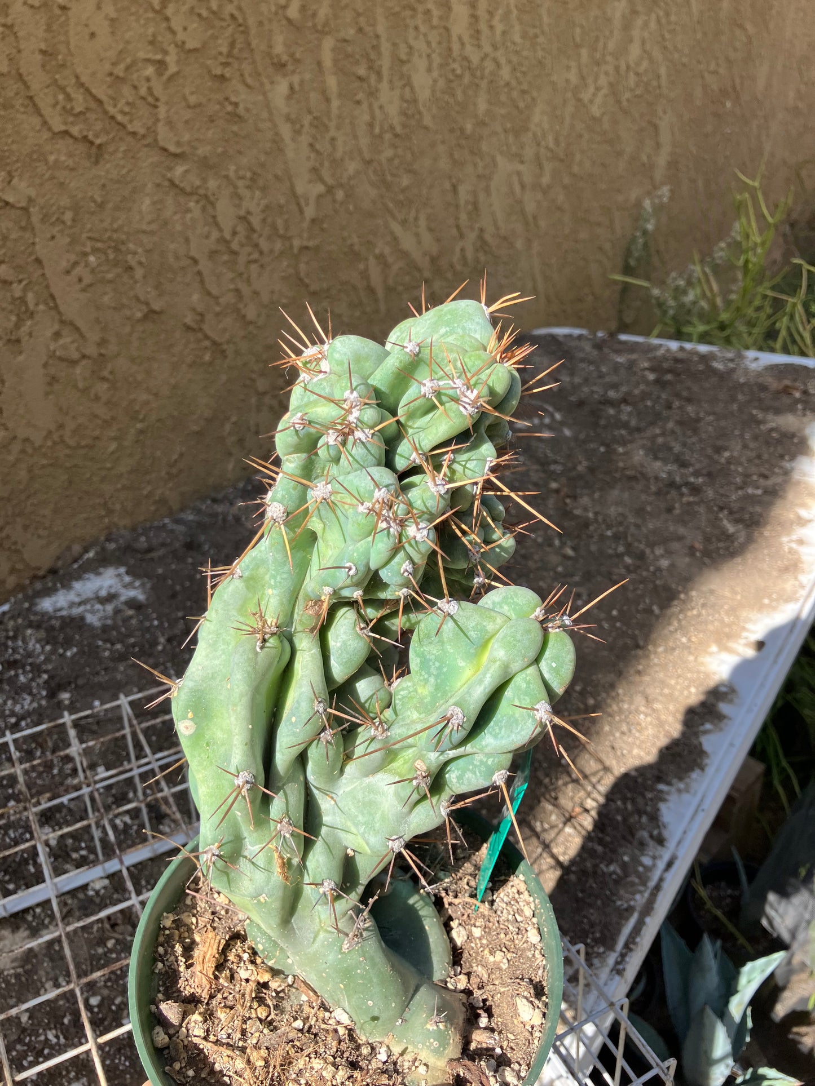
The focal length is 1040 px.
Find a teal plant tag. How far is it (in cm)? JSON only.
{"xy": [504, 824], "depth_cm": 43.4}
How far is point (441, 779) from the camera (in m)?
0.395
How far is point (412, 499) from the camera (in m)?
0.371
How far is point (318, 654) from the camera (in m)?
0.391
